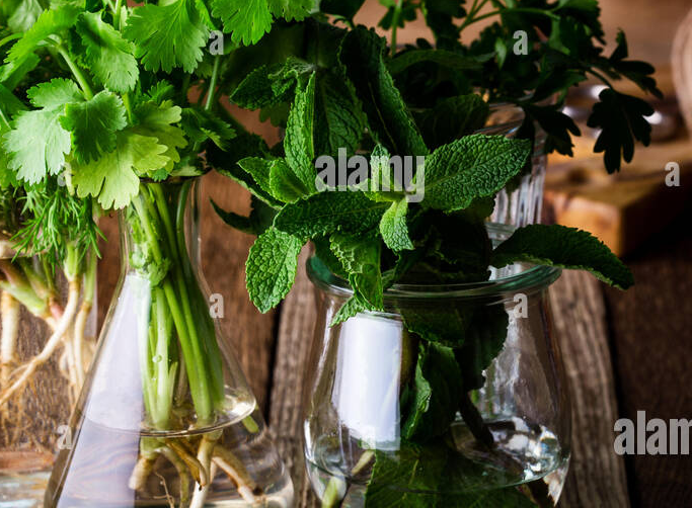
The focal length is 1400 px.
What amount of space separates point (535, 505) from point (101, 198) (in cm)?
23

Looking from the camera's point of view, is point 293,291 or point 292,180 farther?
point 293,291

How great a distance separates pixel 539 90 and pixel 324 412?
0.55ft

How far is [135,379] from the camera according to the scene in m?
0.59

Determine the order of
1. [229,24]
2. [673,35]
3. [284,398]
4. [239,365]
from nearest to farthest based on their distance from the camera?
[229,24], [239,365], [284,398], [673,35]

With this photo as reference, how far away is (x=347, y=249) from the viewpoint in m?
0.51

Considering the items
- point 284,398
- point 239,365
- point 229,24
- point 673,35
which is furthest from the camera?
point 673,35

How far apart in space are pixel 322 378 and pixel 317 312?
29 millimetres

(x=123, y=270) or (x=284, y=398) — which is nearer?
(x=123, y=270)

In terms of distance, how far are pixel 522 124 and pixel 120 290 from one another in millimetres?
187

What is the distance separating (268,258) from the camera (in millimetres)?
527

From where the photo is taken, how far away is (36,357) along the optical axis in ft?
2.11

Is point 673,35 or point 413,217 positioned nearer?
point 413,217

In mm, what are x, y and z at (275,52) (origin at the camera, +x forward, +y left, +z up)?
(548, 28, 79)

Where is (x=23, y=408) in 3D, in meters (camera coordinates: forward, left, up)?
(0.65, 0.15, -0.07)

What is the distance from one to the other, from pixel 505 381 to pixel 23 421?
0.73ft

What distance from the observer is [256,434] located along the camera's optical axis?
61cm

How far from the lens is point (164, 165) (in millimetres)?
504

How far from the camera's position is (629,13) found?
1.42m

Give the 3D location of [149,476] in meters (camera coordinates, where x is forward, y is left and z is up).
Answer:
(0.59, 0.08, -0.09)

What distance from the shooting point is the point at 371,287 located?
0.51m

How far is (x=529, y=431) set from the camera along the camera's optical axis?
61 cm

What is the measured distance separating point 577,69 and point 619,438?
228mm
